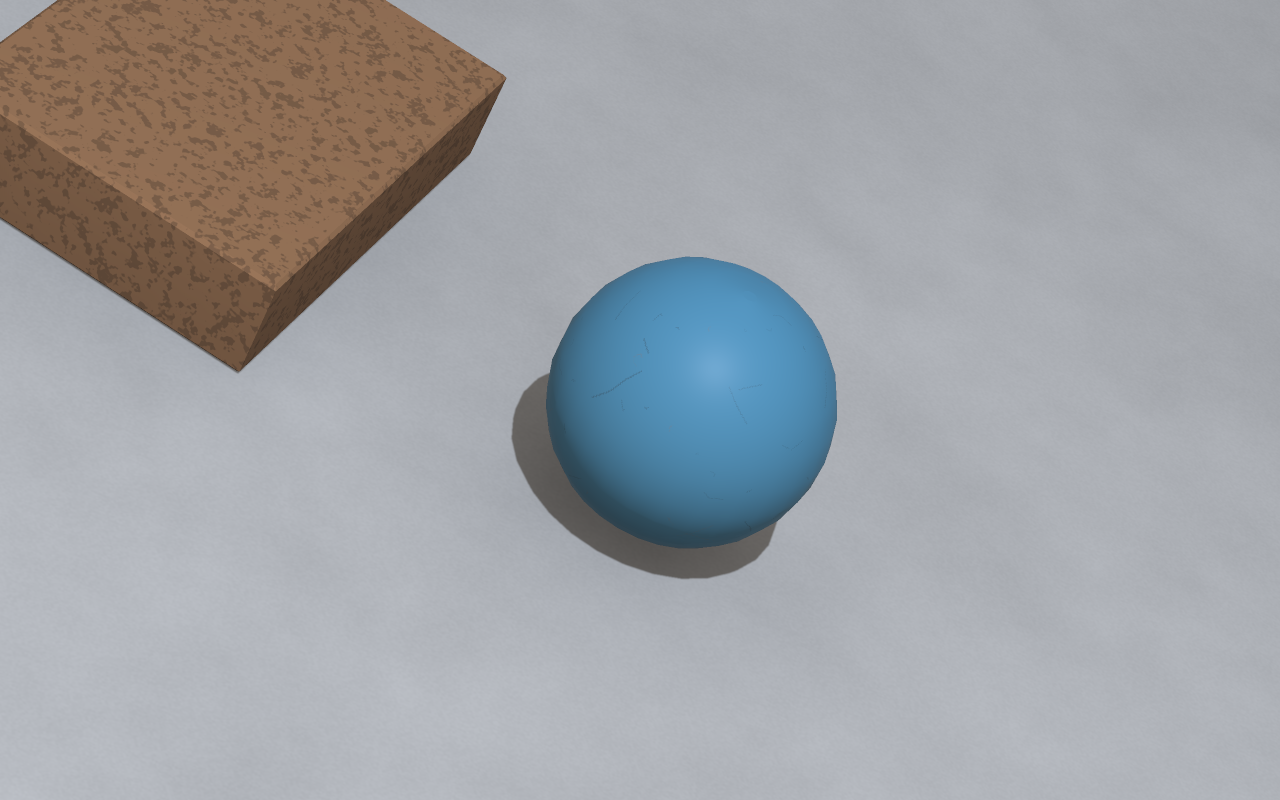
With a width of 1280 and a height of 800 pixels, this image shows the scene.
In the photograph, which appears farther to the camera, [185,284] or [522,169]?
[522,169]

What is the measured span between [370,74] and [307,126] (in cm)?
2.8

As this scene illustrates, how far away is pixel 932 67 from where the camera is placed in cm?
98.9

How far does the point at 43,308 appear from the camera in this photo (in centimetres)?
79.1

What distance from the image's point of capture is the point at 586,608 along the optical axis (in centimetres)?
78.9

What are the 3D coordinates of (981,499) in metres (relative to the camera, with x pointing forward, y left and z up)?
(0.866, -0.072, -0.021)

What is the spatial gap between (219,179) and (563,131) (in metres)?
0.122

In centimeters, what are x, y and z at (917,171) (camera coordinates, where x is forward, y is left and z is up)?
(95.1, -6.4, 5.3)

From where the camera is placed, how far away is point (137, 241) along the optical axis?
2.606 feet

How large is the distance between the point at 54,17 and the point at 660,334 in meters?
0.144

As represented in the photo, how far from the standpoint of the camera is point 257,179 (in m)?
0.809

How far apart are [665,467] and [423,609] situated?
5.3 centimetres

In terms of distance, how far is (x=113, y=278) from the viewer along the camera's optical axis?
801mm

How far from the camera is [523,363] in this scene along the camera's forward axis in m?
0.838

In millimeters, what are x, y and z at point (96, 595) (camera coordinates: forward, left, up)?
(738, 97, -35)

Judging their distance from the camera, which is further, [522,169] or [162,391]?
[522,169]

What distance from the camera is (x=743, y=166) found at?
0.924 m

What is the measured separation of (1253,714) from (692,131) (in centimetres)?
18.7

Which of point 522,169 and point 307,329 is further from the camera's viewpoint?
point 522,169

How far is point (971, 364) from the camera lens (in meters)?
0.902

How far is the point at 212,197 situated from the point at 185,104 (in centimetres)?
2.8
